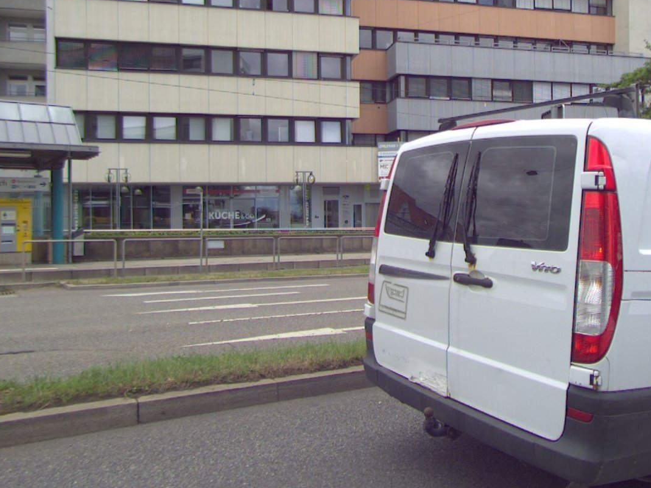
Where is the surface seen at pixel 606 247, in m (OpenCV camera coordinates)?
(1.13, 0.01, 2.36)

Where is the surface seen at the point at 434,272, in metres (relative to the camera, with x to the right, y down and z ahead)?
(0.51, 0.13, 2.77)

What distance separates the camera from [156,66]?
34.2 m

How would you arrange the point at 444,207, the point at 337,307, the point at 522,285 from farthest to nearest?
the point at 337,307 > the point at 444,207 > the point at 522,285

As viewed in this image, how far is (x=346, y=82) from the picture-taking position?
36.1 metres

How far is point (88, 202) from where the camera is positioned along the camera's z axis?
35800mm

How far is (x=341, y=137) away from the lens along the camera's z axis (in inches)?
1440

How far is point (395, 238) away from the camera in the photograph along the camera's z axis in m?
2.99

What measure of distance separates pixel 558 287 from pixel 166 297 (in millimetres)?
9455

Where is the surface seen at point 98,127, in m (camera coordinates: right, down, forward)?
(-12.66, -6.33, 34.09)

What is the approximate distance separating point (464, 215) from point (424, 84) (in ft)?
132

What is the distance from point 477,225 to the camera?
12.4ft

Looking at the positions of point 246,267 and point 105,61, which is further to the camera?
point 105,61

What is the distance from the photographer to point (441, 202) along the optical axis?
4.00m

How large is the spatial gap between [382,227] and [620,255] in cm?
158

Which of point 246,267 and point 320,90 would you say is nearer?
point 246,267

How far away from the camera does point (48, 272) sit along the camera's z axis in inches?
671

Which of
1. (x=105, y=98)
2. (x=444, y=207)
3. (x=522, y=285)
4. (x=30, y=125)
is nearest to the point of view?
(x=522, y=285)

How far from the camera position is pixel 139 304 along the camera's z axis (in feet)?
32.5

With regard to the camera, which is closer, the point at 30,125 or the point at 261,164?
the point at 30,125

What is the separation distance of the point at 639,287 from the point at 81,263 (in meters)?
17.4

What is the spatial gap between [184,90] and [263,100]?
4.47 m

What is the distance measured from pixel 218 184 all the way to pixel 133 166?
17.4ft
